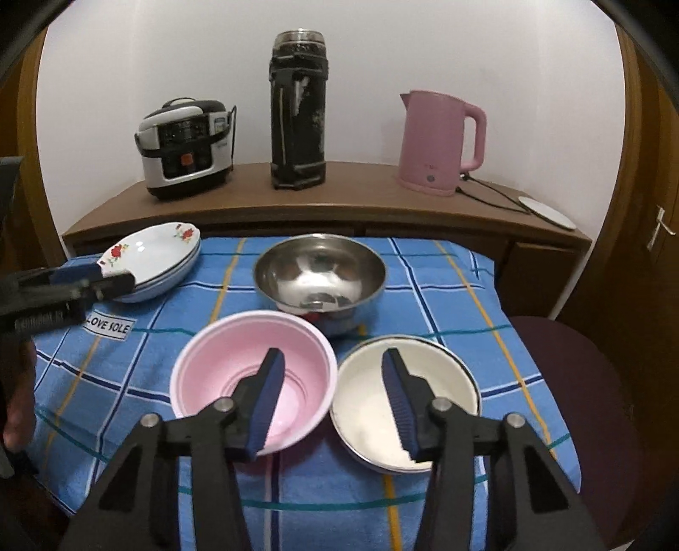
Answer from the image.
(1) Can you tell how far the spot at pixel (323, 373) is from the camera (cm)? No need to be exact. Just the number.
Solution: 18
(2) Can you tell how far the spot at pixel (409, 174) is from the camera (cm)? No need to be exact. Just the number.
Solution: 51
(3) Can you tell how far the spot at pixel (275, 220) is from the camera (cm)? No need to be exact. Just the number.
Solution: 43
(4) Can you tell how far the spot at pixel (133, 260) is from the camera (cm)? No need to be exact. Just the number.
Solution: 33
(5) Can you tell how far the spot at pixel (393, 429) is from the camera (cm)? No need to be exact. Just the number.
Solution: 18
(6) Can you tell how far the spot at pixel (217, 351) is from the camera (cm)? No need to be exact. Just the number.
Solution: 19
